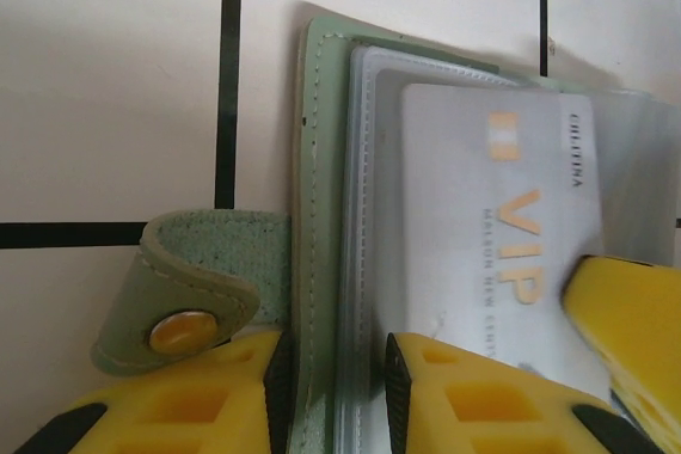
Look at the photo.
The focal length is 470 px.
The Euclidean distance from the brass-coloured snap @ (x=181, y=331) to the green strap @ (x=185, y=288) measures 0.7 centimetres.
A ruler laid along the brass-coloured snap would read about 1.1 centimetres.
